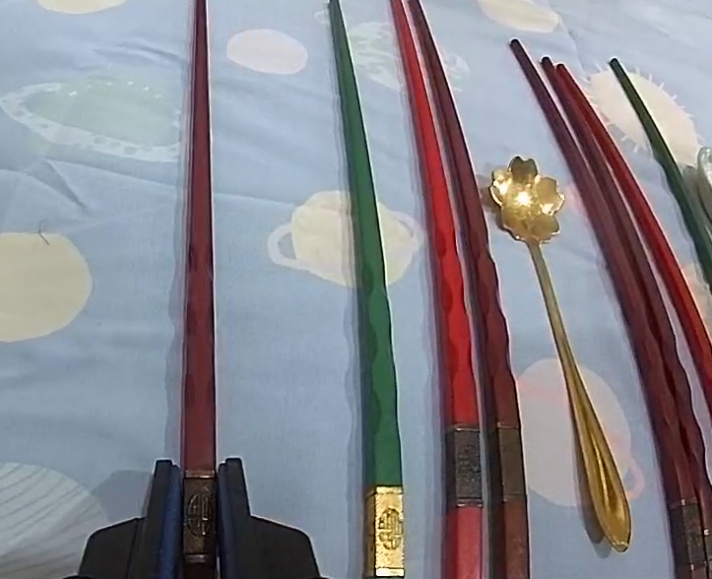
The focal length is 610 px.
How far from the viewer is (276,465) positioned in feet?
0.420

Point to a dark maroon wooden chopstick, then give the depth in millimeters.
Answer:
(197, 273), 149 millimeters

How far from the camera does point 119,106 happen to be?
0.177 m

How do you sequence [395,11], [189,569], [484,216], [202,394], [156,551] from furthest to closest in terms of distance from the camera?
[395,11] → [484,216] → [202,394] → [189,569] → [156,551]

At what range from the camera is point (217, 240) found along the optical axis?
15.6 centimetres

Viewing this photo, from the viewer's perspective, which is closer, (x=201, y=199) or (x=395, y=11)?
(x=201, y=199)

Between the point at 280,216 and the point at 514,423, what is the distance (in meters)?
0.083

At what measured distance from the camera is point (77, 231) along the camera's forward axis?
5.80 inches

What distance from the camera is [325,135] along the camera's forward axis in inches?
7.46

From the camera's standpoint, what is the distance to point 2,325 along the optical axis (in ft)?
0.418

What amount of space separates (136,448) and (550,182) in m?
0.149

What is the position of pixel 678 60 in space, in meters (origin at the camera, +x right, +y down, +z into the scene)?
(0.195, -0.129, 0.299)

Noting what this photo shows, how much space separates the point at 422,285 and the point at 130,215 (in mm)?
82

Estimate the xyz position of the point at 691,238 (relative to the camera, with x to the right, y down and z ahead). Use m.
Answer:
(0.135, -0.021, 0.212)

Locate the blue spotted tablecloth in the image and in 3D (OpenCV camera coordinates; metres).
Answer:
[0,155], at (-0.104, -0.042, 0.156)

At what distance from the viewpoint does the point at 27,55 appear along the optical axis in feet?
0.602

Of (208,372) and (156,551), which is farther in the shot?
(208,372)

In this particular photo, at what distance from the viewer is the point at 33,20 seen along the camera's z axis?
19.6cm

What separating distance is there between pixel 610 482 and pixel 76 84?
201 mm
